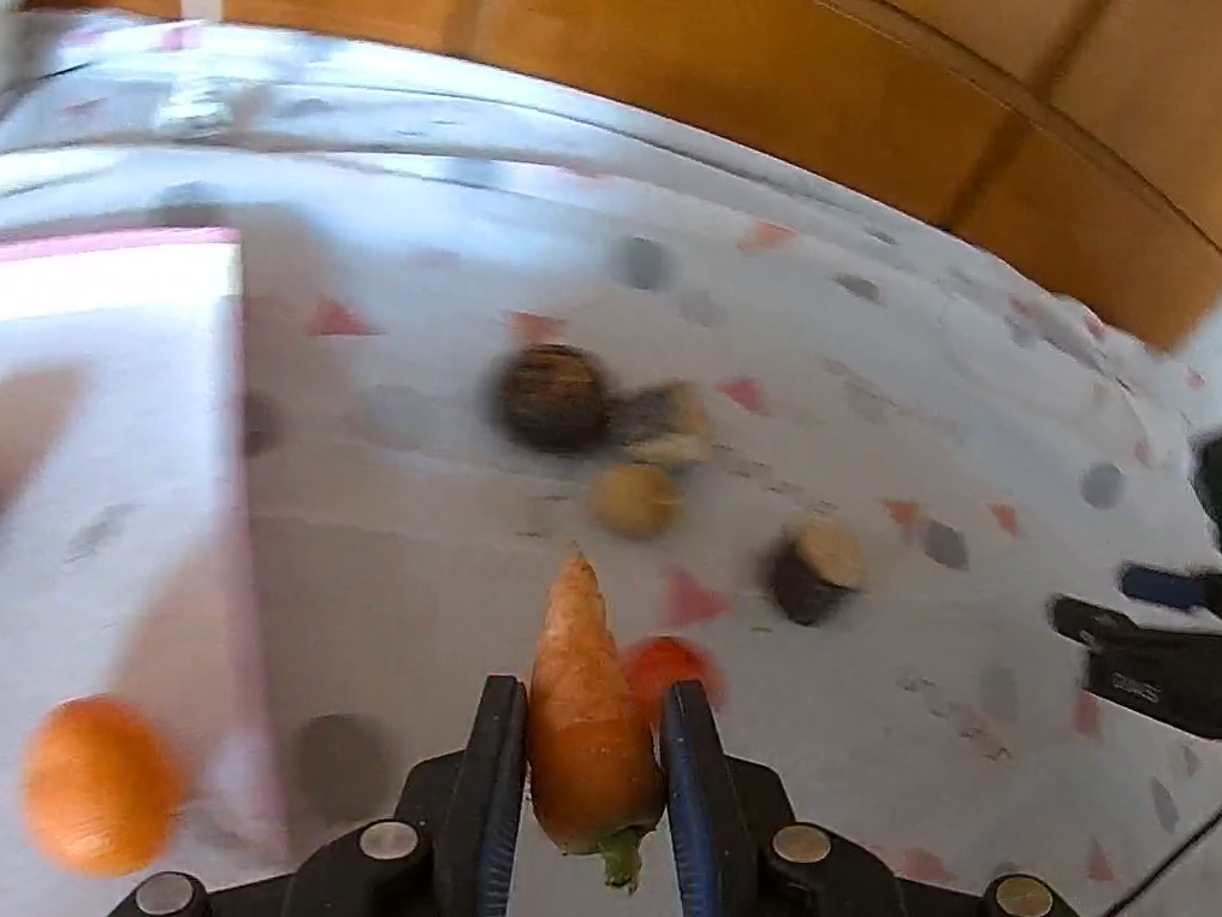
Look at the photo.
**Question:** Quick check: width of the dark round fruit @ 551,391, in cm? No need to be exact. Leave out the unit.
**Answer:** 4

